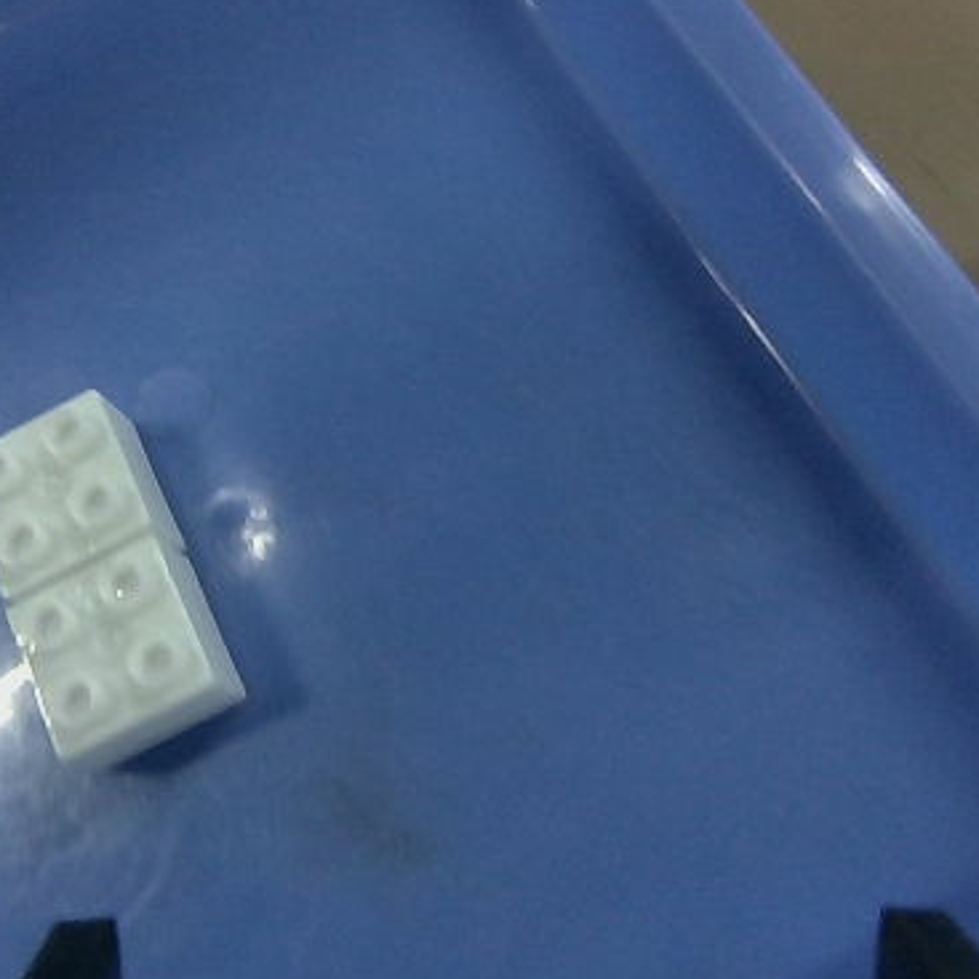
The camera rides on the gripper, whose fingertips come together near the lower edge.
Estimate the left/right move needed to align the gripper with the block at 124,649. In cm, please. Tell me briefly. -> From here, 6.2 cm to the left.
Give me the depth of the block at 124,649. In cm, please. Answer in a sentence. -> It's about 22.4 cm away.
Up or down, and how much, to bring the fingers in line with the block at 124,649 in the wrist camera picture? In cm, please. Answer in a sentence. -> Moving 2.5 cm up aligns it.
